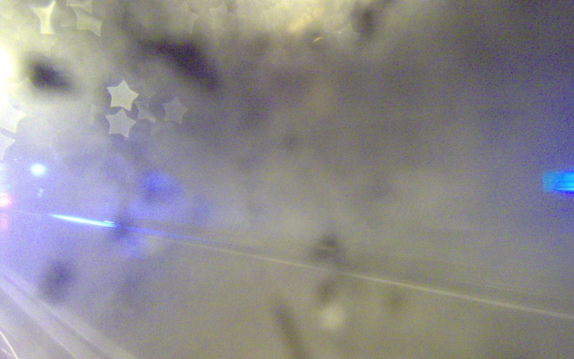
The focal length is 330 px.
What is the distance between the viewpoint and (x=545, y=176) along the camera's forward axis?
5210 mm

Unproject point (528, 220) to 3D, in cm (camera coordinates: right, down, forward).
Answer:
(368, 61, 526)

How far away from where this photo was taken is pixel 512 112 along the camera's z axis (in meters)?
5.43

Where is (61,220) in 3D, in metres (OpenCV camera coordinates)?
(-9.72, 1.73, 14.00)

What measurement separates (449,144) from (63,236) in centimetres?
1027

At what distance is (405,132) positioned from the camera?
6.51 m

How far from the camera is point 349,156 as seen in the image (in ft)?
23.7

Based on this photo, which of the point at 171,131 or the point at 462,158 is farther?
the point at 171,131

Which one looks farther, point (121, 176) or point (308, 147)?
point (121, 176)

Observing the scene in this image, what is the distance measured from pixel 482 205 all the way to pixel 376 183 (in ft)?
6.16

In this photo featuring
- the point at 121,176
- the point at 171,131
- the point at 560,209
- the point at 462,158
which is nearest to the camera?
the point at 560,209

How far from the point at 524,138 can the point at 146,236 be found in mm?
8926

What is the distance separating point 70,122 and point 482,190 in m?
19.2

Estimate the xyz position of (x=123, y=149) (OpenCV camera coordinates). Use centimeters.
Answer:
(-689, -124, 1374)

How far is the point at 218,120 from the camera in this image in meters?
9.79

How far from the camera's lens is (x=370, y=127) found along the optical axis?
6.91 metres

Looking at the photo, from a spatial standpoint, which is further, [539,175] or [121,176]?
[121,176]

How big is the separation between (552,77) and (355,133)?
322cm

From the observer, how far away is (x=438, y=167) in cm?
612

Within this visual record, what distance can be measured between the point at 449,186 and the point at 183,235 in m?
8.07

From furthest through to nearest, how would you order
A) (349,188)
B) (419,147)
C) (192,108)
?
(192,108), (349,188), (419,147)

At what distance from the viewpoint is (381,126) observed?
6815mm

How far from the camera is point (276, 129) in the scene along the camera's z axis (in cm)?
849
